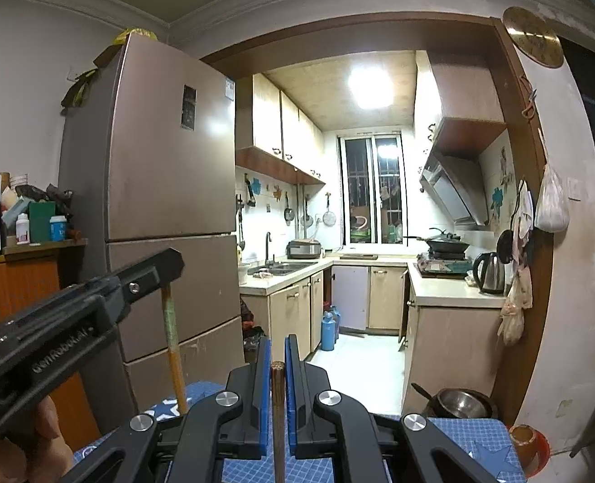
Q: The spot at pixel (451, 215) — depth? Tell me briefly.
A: 2.23 m, roughly.
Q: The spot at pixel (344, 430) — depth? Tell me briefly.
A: 0.06 m, roughly.
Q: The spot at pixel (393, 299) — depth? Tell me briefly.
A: 2.61 m, roughly.
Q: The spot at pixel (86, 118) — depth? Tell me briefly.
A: 0.72 m, roughly.
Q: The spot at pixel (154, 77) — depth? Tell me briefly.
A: 0.70 m, roughly.
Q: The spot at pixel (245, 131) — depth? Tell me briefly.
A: 1.73 m, roughly.
